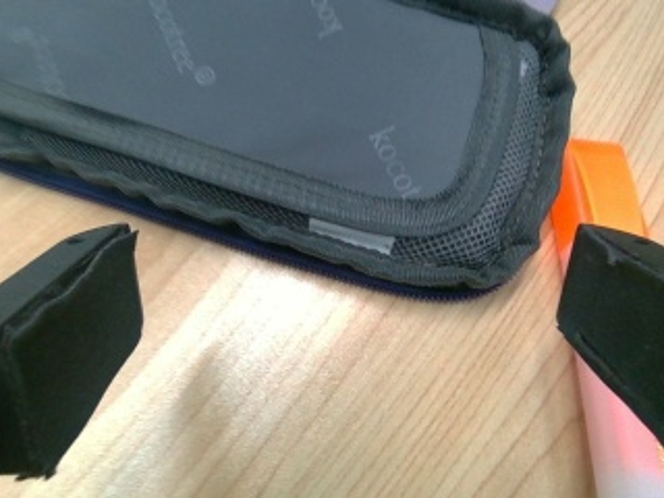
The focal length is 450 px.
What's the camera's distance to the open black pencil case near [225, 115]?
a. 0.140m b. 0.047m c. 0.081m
a

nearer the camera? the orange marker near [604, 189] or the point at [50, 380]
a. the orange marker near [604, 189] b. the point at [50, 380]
b

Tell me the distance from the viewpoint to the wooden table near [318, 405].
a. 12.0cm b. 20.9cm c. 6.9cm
a

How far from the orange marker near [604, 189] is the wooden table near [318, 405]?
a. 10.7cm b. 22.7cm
a

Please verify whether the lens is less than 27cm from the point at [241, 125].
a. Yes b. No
a

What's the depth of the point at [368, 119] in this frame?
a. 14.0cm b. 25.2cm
a

